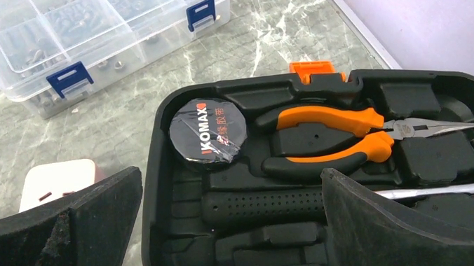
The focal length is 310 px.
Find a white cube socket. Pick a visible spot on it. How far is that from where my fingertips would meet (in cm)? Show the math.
Where the fingertips would meet: pixel (230, 174), depth ≈ 14.9 cm
White cube socket: pixel (54, 180), depth ≈ 19.0 cm
Ahead = object depth - fingertip depth = 19.0 - 14.9 = 4.1 cm
Right of the fingertips ≈ -11.3 cm
Down from the fingertips ≈ 0.9 cm
Total distance = √(ahead² + right² + down²) = √(4.1² + (-11.3)² + 0.9²) = 12.1 cm
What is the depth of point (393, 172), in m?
0.211
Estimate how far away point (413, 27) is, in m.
0.290
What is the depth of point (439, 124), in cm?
22.2
